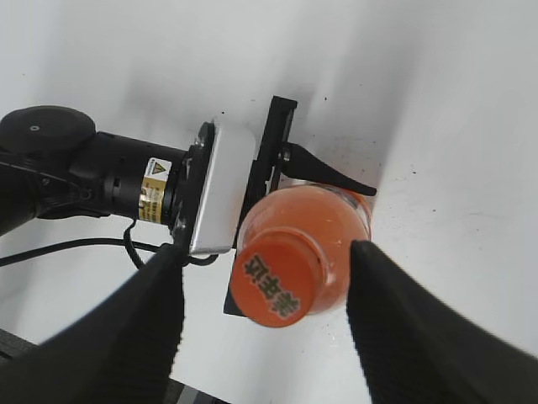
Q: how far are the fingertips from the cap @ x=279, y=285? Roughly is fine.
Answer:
The cap @ x=279, y=285 is 1 cm away.
